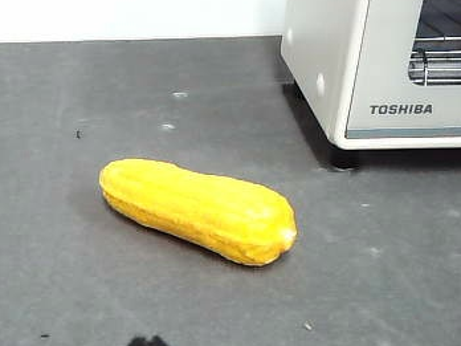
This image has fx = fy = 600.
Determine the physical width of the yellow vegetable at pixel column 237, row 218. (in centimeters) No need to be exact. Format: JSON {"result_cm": 4}
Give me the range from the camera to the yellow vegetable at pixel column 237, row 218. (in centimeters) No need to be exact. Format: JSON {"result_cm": 33}
